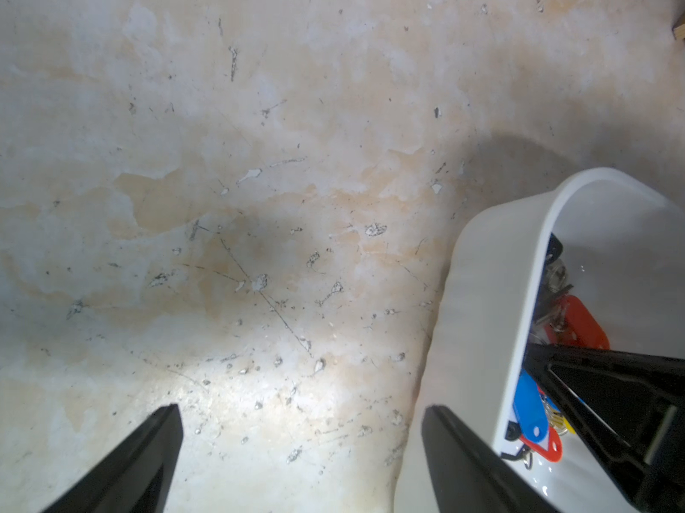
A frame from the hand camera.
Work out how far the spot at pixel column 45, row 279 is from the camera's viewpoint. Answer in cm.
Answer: 12 centimeters
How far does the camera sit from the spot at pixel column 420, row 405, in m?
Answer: 0.18 meters
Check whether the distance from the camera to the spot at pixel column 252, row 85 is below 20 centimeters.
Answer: yep
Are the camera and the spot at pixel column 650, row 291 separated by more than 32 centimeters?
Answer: nope
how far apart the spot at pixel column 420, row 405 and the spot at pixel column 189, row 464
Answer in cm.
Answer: 13 centimeters
